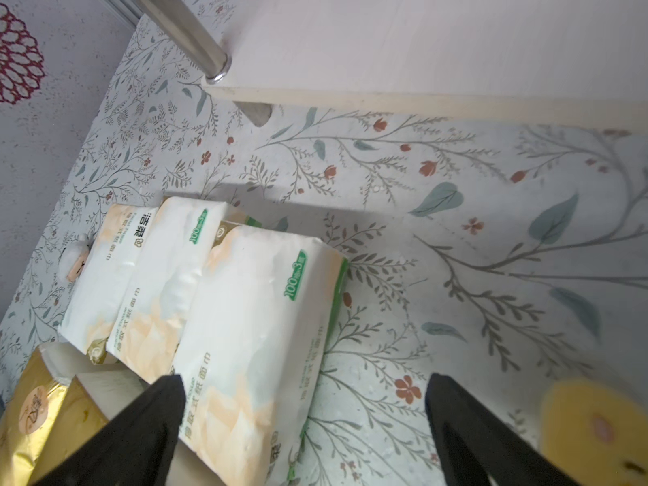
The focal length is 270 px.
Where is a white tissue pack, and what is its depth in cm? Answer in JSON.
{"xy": [263, 312], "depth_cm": 16.2}
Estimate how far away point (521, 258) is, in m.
0.157
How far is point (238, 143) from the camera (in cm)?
31.2
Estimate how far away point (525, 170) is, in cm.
16.8
